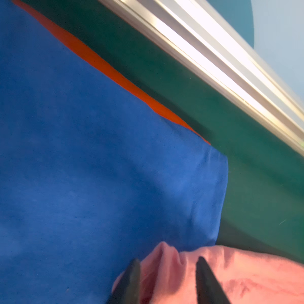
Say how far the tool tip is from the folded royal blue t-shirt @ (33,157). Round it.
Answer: Around 10 cm to the folded royal blue t-shirt @ (33,157).
